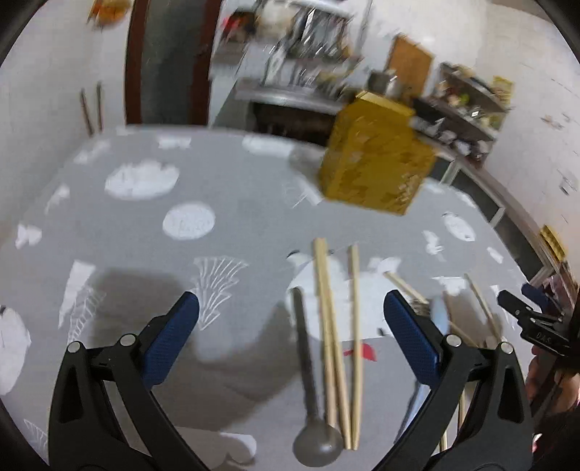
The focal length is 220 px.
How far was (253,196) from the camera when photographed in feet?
0.979

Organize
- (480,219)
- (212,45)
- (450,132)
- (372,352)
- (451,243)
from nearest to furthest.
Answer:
(372,352), (451,243), (480,219), (212,45), (450,132)

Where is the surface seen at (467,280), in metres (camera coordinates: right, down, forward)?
(0.288, 0.079, 0.274)

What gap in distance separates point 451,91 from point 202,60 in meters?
1.961

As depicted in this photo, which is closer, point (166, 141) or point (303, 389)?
point (303, 389)

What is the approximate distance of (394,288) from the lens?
23.6 centimetres

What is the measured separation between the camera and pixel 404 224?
0.340 m

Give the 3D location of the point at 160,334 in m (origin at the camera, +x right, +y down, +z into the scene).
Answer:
(-0.050, 0.040, 0.069)

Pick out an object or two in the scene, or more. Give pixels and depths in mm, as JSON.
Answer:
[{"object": "brown door", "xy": [167, 61], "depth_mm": 981}, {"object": "yellow perforated utensil holder", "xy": [377, 159], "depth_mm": 286}, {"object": "dark metal spoon", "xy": [311, 398], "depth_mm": 137}]

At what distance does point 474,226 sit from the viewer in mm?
421

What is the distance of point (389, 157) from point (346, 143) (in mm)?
68

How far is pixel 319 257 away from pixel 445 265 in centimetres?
21.8

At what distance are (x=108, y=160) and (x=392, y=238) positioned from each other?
1.608 ft

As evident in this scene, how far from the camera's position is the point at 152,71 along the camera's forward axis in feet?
3.259

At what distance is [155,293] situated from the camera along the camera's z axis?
17.1 centimetres

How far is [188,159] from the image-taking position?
1.095 ft

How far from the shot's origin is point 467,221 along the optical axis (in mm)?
425

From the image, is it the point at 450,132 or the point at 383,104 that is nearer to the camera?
the point at 383,104
